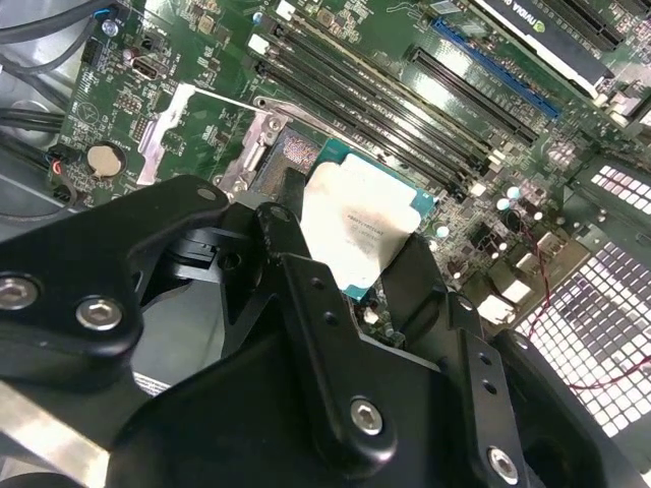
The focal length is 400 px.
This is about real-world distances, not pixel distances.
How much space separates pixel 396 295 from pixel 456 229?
0.15 meters

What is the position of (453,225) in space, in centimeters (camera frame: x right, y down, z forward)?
(8.8, -1.1, 27.3)

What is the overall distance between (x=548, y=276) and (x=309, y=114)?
0.18m

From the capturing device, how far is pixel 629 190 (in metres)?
0.22

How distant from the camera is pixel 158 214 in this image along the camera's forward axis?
0.292 feet

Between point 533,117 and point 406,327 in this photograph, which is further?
point 533,117

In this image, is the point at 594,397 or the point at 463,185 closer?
the point at 594,397

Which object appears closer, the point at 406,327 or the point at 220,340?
the point at 406,327

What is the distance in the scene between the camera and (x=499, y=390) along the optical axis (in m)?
0.09

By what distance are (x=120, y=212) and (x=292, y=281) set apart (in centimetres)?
3.9

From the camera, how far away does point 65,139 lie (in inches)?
9.65

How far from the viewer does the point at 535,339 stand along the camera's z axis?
0.25m

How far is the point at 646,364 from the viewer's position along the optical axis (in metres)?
0.19

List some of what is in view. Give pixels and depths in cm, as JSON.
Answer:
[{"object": "cpu", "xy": [357, 219], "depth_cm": 14.3}, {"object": "socket", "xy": [295, 154], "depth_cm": 24.6}]

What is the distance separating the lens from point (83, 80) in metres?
0.23

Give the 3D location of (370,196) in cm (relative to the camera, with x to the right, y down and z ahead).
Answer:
(1.6, -1.6, 14.0)

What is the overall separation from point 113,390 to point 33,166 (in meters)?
0.27

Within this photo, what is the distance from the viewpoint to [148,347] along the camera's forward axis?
0.21m
